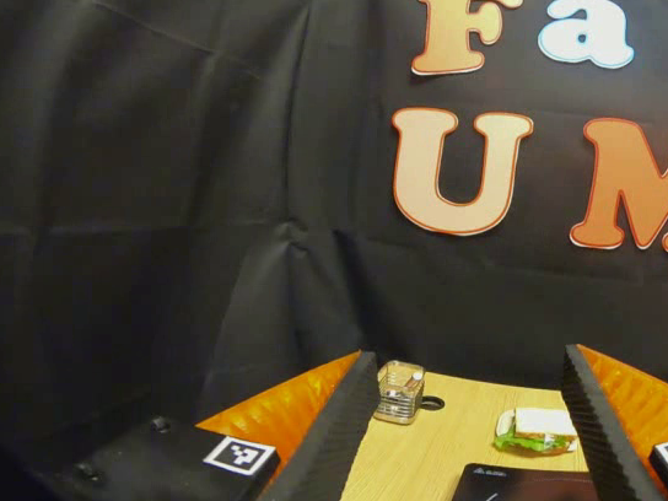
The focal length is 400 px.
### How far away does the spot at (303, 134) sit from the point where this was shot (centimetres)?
101.5 cm

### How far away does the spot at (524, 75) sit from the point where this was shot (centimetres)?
73.3 cm

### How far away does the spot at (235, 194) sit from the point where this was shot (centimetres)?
87.9 cm

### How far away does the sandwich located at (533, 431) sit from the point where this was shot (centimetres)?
49.9 cm

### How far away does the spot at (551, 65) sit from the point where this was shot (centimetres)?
69.5 cm

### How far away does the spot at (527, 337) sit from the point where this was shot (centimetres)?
78.3 cm

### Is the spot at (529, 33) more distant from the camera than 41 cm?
yes

